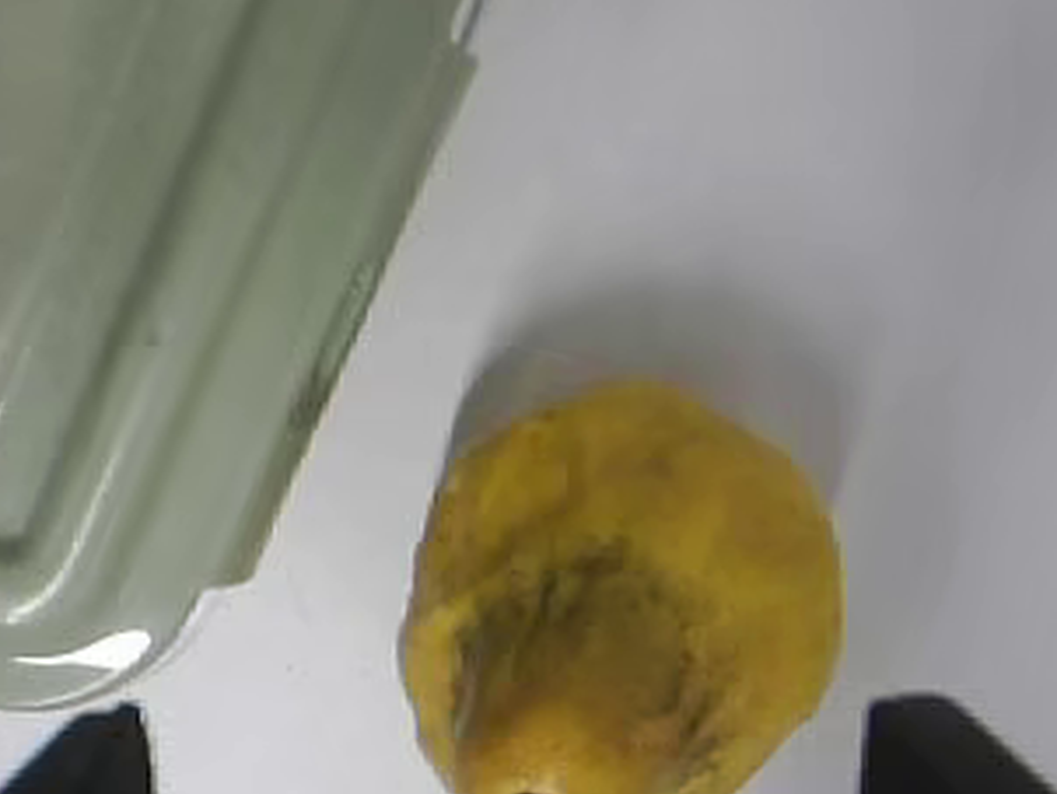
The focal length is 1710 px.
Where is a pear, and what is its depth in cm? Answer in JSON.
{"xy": [624, 613], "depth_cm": 23.2}
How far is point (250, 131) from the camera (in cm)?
22.5
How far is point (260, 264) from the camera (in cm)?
22.8
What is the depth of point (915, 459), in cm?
29.7
